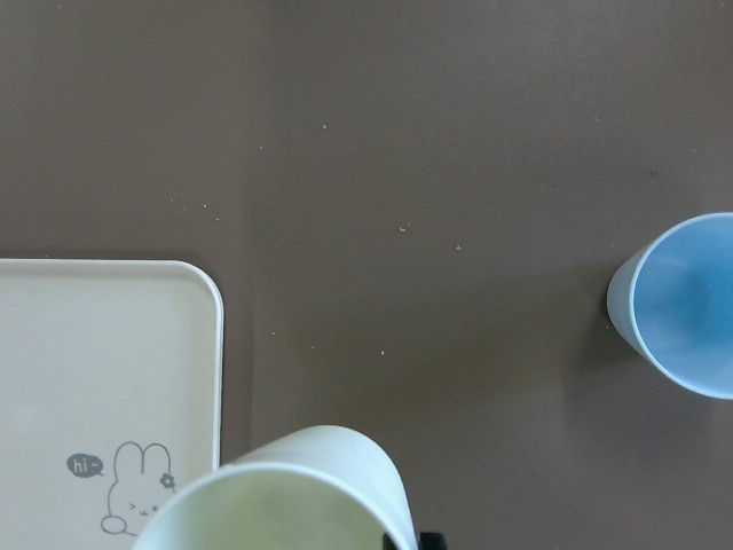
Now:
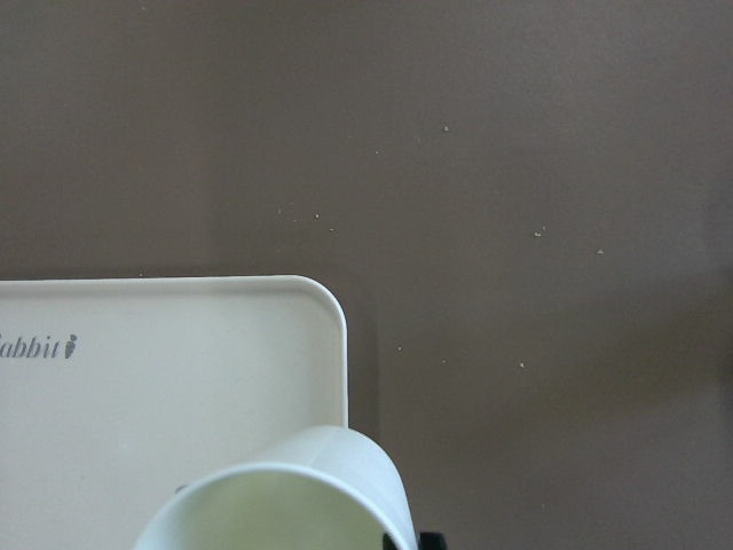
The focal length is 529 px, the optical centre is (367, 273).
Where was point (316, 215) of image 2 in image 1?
[204, 205]
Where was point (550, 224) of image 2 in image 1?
[414, 220]
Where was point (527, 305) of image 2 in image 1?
[390, 296]
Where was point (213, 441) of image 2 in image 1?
[103, 414]
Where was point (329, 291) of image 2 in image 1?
[210, 278]
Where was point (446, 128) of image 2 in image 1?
[324, 127]
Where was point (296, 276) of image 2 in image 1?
[182, 262]
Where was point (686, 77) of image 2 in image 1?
[546, 83]
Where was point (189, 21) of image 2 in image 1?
[100, 19]
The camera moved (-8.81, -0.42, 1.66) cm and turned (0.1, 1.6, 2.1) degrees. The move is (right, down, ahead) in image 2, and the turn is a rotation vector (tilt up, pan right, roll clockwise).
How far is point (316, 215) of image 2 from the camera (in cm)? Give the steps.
Same point in image 1: (204, 205)
Lens distortion: small
Corrected for the turn = (204, 205) rotated by (-0.1, -1.6, -2.1) degrees = (185, 212)
Shift in x = 185 − 316 = -131 px
Pixels from centre = 185 − 367 = -182 px
Depth = (focal length × move right − pixels from centre × move ahead) ÷ shift = (529 × (-8.81) − (-182) × 1.66) ÷ (-131) = (-4660.49 − (-302.12)) ÷ (-131) = -4358.37 ÷ (-131) = 33.3 cm
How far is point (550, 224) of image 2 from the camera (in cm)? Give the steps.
Same point in image 1: (414, 220)
Lens distortion: small
Corrected for the turn = (414, 220) rotated by (-0.1, -1.6, -2.1) degrees = (397, 220)
Shift in x = 397 − 550 = -153 px
Pixels from centre = 397 − 367 = 30 px
Depth = (focal length × move right − pixels from centre × move ahead) ÷ shift = (529 × (-8.81) − 30 × 1.66) ÷ (-153) = (-4660.49 − 49.8) ÷ (-153) = -4710.29 ÷ (-153) = 30.8 cm
